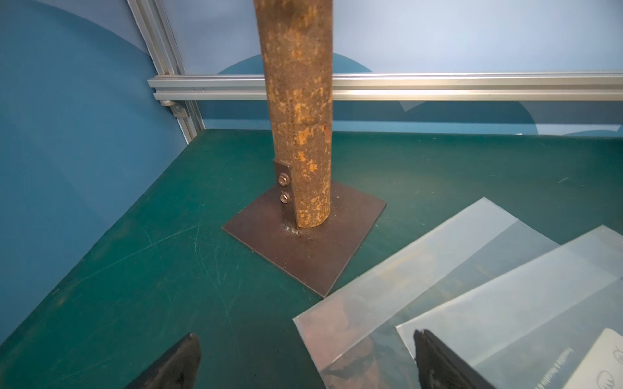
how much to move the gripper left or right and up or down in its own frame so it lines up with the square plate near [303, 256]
Left by 4 mm, down by 48 mm
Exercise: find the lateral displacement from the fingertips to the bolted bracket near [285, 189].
Left by 21 mm
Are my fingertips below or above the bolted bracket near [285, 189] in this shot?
Below
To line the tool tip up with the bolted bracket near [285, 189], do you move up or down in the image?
Up
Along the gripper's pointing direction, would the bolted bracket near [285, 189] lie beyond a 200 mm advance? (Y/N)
N
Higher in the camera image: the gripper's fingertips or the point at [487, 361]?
The gripper's fingertips
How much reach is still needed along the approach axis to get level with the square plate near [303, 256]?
110 mm
